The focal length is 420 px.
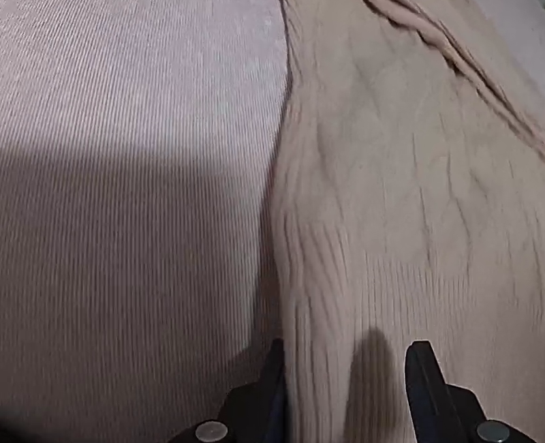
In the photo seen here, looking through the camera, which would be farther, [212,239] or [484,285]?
[484,285]

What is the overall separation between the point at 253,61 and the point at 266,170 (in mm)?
62

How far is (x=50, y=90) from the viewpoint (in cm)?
13.2

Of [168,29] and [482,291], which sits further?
[482,291]

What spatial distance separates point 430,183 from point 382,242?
62 mm

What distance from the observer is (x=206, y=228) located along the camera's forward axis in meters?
0.144

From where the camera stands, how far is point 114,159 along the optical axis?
0.135 m

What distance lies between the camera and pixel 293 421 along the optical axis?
10.2 centimetres

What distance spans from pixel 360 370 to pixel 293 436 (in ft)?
0.157

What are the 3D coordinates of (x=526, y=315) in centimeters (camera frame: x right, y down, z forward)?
(14.8, 5.5, 21.2)

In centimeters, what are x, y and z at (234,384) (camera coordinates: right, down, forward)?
(-1.3, 5.0, 12.5)

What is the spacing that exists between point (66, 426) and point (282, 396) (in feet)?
0.198

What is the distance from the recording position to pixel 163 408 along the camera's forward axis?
0.363 feet

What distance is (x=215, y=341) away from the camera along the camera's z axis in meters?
0.128

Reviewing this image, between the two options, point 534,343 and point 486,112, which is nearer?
point 534,343

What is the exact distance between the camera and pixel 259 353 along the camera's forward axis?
134 mm

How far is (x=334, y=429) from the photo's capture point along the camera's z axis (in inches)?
4.08

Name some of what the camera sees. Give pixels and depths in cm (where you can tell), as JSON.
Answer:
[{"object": "beige cable-knit sweater", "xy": [413, 196]}, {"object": "pink bedspread", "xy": [51, 100], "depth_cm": 13.1}]
